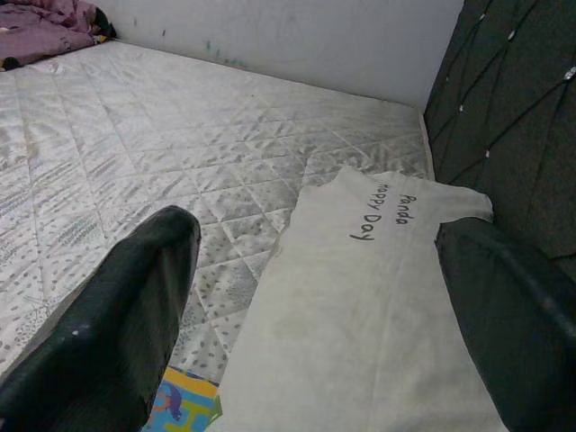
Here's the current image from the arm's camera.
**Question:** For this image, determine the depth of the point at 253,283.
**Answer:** 618 millimetres

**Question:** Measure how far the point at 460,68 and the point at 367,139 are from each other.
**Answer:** 305 millimetres

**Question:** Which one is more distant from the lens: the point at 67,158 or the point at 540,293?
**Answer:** the point at 67,158

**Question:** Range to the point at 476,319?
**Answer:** 84 millimetres

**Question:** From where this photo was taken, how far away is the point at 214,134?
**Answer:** 993 millimetres

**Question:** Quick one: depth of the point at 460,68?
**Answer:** 995 millimetres

